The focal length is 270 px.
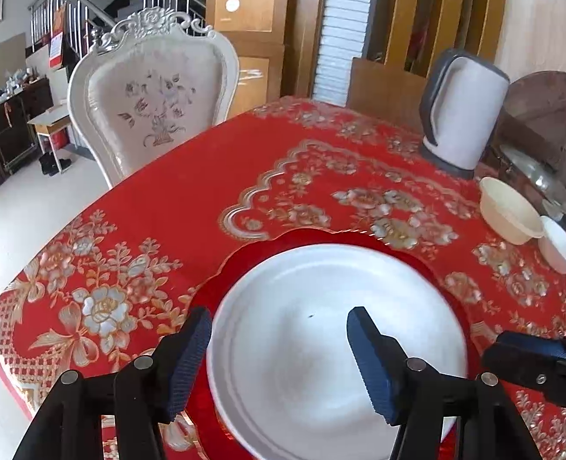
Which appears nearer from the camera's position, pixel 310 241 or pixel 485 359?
pixel 485 359

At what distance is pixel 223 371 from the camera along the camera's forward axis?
0.380ft

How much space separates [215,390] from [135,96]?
70.2 centimetres

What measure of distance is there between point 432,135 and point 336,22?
0.74m

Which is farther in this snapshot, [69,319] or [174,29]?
[174,29]

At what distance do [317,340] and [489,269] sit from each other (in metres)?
0.25

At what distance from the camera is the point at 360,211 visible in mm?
311

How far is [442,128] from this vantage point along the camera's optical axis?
42.4 centimetres

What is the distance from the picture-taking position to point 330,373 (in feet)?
0.53

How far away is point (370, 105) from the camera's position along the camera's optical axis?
36.73 inches

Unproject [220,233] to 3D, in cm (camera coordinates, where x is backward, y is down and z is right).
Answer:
(-26.1, 0.3, -6.2)

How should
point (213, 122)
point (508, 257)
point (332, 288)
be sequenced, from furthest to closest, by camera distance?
point (213, 122)
point (508, 257)
point (332, 288)

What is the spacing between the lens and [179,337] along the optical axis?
0.09 meters

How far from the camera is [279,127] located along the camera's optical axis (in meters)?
0.48

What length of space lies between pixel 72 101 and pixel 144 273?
55.4 centimetres

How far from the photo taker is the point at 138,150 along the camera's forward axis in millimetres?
638

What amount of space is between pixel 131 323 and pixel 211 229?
0.12m

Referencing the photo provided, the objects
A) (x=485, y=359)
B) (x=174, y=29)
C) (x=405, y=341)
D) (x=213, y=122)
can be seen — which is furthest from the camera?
(x=213, y=122)

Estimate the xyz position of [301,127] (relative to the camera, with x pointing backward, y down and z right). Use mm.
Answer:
(-493, -198, 36)

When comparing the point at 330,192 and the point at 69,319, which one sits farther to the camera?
the point at 330,192

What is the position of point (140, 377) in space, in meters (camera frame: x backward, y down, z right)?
(-0.063, 0.043, -0.043)

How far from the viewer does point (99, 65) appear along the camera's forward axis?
0.44 meters

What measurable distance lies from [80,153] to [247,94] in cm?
189.0
